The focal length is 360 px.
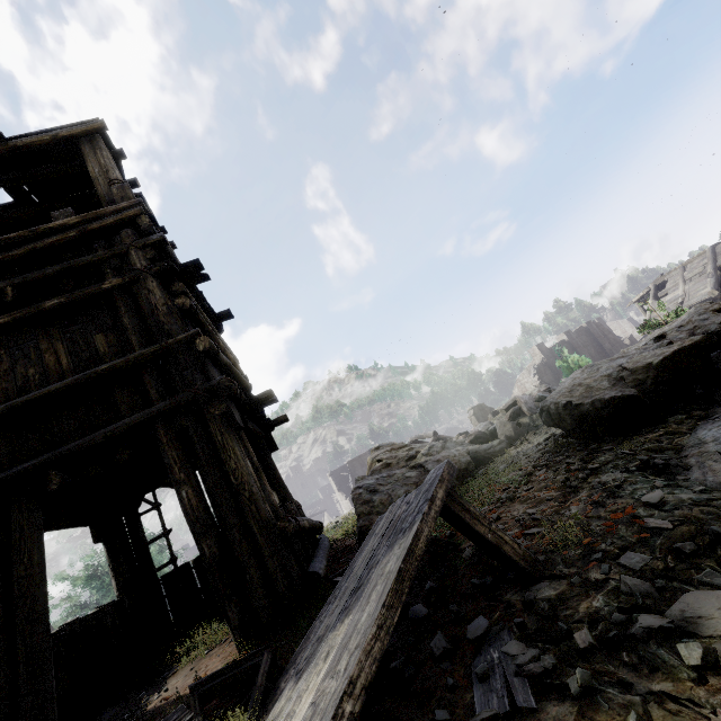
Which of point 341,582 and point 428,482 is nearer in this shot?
point 428,482

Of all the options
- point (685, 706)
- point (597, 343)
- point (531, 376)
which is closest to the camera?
point (685, 706)

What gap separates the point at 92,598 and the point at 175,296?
39.6m

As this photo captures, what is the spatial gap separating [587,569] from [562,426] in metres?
3.17

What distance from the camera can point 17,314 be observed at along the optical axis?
505 centimetres

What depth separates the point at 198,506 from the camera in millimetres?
4371

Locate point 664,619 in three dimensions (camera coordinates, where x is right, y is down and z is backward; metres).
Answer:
(1.36, 1.15, -1.61)

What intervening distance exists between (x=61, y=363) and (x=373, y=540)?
494 cm

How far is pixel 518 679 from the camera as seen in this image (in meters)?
1.62

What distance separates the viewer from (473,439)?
8.40 m

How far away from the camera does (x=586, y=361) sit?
25.6 metres

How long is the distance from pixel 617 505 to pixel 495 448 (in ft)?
16.0

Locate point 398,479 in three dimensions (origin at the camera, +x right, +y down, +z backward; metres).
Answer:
(0.68, 2.15, -6.51)

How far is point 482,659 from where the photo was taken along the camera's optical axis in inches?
72.8

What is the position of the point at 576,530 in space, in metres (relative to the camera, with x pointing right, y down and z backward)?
(1.49, 1.17, -2.50)

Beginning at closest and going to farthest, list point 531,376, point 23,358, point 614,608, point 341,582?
point 614,608
point 341,582
point 23,358
point 531,376

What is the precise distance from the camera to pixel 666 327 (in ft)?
21.2

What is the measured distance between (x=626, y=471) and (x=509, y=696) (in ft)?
8.14

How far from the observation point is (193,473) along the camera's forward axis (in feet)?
15.0

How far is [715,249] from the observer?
2764cm

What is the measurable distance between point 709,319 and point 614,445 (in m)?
2.85

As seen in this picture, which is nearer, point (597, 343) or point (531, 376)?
point (531, 376)
